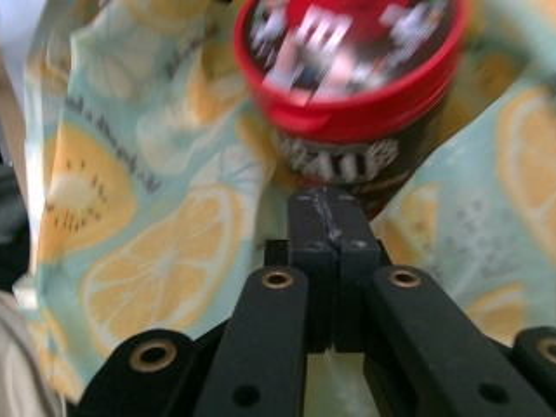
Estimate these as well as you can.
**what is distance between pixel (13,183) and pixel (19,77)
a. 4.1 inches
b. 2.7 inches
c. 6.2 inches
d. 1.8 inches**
a

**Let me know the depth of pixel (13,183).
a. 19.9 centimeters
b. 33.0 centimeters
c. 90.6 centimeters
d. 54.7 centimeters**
b

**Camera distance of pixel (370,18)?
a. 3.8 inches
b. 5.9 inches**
a

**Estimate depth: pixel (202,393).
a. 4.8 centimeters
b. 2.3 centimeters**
a

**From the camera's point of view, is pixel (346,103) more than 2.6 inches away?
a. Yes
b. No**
a

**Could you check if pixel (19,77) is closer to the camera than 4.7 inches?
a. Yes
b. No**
b

